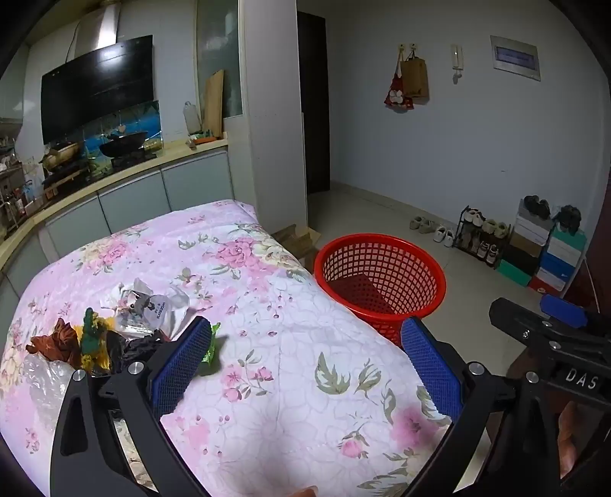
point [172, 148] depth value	119.4 centimeters.
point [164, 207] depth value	106.3 centimeters.
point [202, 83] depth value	118.3 centimeters.
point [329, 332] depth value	23.1 centimeters.
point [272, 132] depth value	100.7 centimeters.
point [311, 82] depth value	186.6 centimeters.
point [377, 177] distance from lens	213.6 centimeters.
